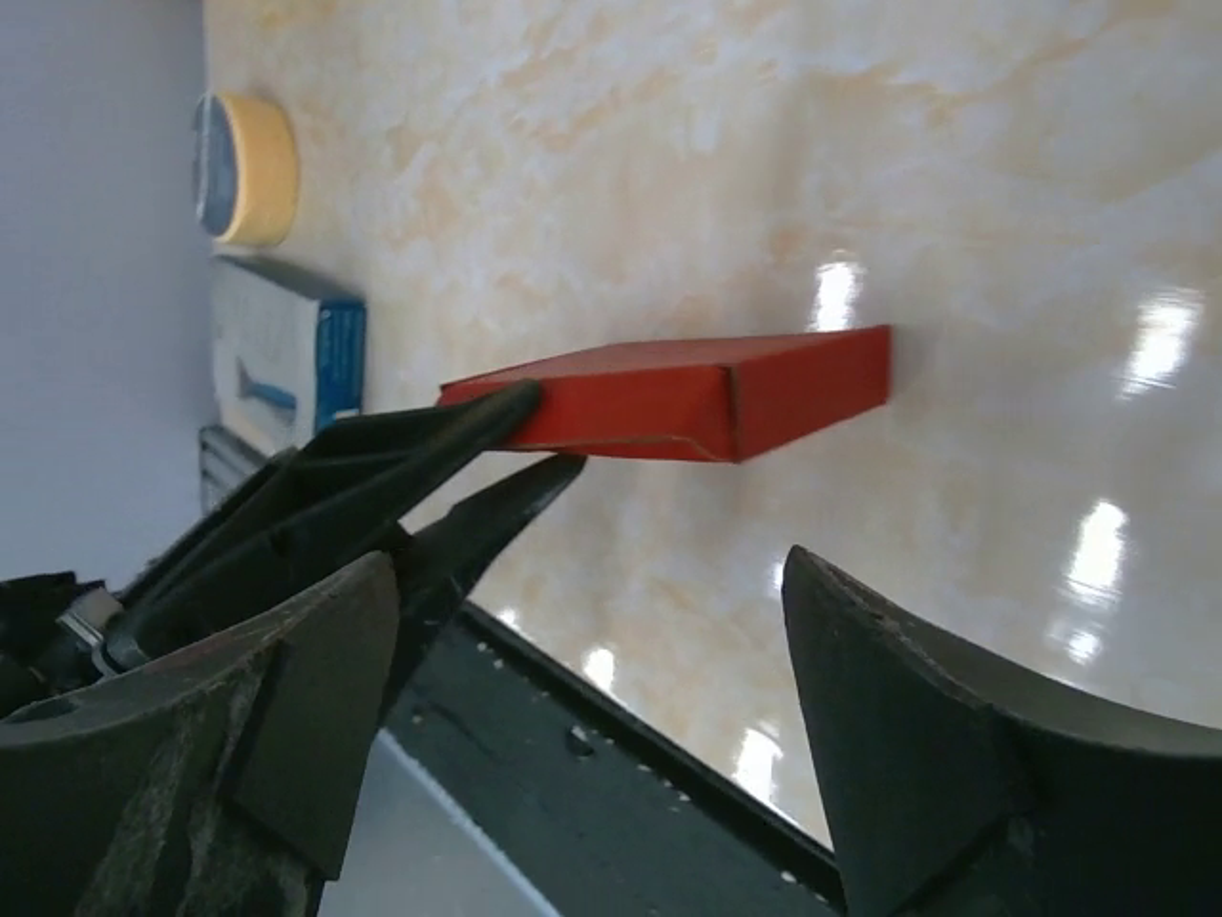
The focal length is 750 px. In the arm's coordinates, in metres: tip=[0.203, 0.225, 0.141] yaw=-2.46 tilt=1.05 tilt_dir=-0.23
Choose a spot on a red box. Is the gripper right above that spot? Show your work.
Red box: pixel (728, 400)
Where the gripper would land: (889, 497)
Gap right in the picture ≈ -0.003 m
Gap up in the picture ≈ 0.032 m
Picture right, in the arm's axes = (cos(yaw), sin(yaw)) = (cos(-2.46), sin(-2.46)) = (-0.777, -0.630)
Picture up, in the arm's axes = (-sin(yaw), cos(yaw)) = (0.630, -0.777)
Move = gap right × picture right + gap up × picture up = -0.003 × (-0.777, -0.630) + 0.032 × (0.630, -0.777) = (0.022, -0.023) m
Target = tip + move = (0.203, 0.225) + (0.022, -0.023) = (0.225, 0.202) m
Distance to move = √(0.022² + (-0.023)²) = 0.032 m
Lined up (within 0.02 m)? 0.032 ≥ 0.02, so no
